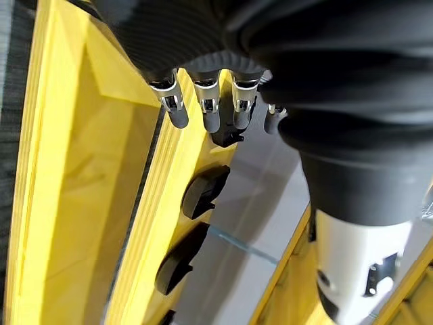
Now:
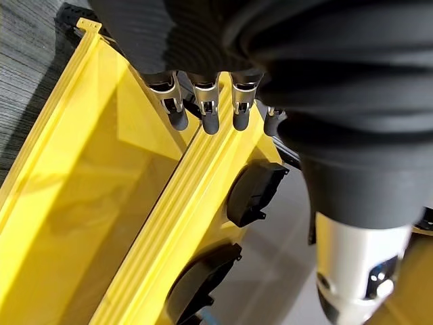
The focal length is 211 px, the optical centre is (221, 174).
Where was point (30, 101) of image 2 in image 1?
[5, 74]
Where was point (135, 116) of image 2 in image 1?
[110, 69]
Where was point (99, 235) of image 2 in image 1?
[109, 184]
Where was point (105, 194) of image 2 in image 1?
[104, 148]
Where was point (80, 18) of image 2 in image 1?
out of view
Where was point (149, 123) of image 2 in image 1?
[123, 73]
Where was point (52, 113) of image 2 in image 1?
[39, 79]
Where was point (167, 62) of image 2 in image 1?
on the gripper
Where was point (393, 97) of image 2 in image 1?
on the gripper
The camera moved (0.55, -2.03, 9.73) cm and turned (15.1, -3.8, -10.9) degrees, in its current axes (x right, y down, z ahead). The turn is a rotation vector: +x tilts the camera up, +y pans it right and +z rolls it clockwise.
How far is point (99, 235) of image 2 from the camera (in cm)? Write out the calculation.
Match in image 1: (109, 184)
Lens distortion: small
With the camera's turn undone = (109, 184) rotated by (-15.1, 3.8, 10.9) degrees = (118, 219)
Disparity in x = 118 − 99 = 19 px
Pixels from centre = 118 − 221 = -103 px
Depth = (focal length × move right − pixels from centre × move ahead) ÷ disparity = (211 × 0.55 − (-103) × 9.73) ÷ 19 = (116.05 − (-1002.19)) ÷ 19 = 1118.24 ÷ 19 = 58.9 cm
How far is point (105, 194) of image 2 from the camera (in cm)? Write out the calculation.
Match in image 1: (104, 148)
Lens distortion: small
With the camera's turn undone = (104, 148) rotated by (-15.1, 3.8, 10.9) degrees = (124, 184)
Disparity in x = 124 − 105 = 19 px
Pixels from centre = 124 − 221 = -97 px
Depth = (focal length × move right − pixels from centre × move ahead) ÷ disparity = (211 × 0.55 − (-97) × 9.73) ÷ 19 = (116.05 − (-943.81)) ÷ 19 = 1059.86 ÷ 19 = 55.8 cm
